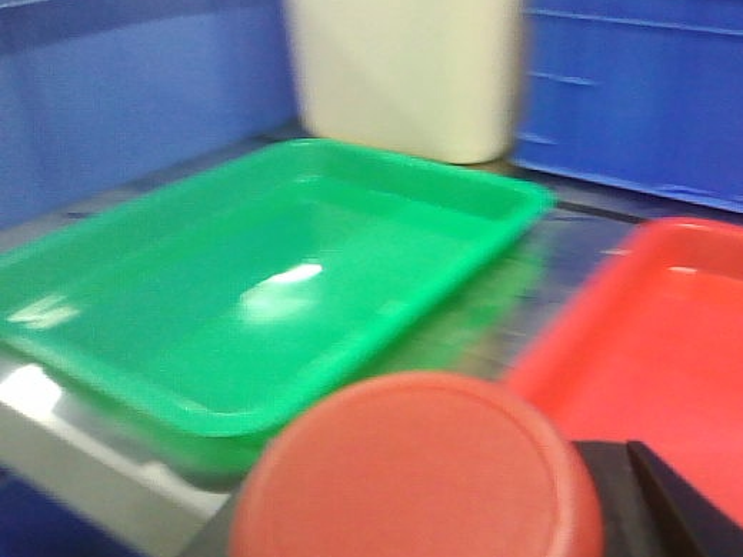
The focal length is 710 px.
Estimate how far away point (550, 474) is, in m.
0.07
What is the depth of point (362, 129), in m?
0.68
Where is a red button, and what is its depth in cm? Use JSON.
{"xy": [417, 527], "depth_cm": 6.8}
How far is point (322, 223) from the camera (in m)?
0.55
